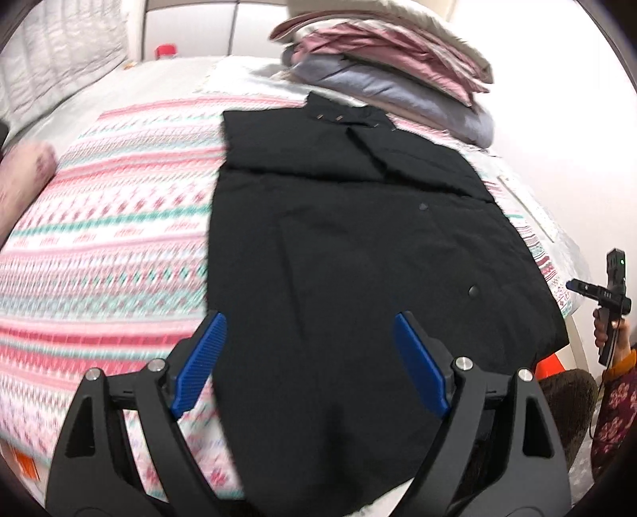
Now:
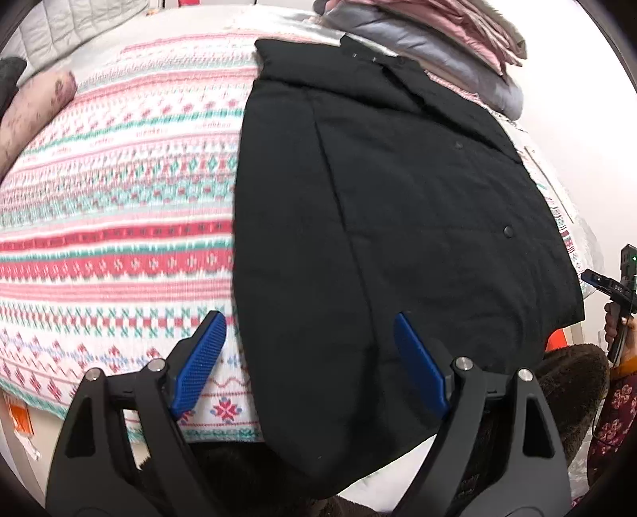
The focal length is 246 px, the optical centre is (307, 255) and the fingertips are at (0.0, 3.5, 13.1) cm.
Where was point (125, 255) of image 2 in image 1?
[122, 360]
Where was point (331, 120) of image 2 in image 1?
[291, 212]
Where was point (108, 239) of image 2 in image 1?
[106, 345]
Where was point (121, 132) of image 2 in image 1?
[101, 229]
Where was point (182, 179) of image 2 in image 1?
[160, 290]
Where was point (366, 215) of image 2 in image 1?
[323, 315]
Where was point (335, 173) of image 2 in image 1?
[294, 274]
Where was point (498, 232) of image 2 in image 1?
[462, 296]
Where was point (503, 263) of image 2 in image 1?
[465, 329]
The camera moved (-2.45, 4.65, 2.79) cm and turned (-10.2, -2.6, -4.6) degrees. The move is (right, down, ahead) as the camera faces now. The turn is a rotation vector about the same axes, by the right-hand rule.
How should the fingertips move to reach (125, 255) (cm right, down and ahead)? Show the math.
Same point in image 1: (122, 360)
Lens distortion: too large to triangulate
Depth by eye ≈ 13.9 cm
Right of the camera ≈ -12.9 cm
Down from the camera ≈ 0.0 cm
Offset = (right, down, depth) − fingertips = (-12.9, 0.0, 13.9) − (0.0, 3.5, 13.1) = (-12.9, -3.5, 0.8) cm
Between the fingers? no
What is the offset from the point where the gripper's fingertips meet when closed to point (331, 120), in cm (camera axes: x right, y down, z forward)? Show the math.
Same point in image 1: (291, 212)
Lens distortion: too large to triangulate
Depth by eye ≈ 23.0 cm
Right of the camera ≈ 2.5 cm
Down from the camera ≈ -14.3 cm
Offset = (right, down, depth) − fingertips = (2.5, -14.3, 23.0) − (0.0, 3.5, 13.1) = (2.5, -17.8, 9.9) cm
Between the fingers? no
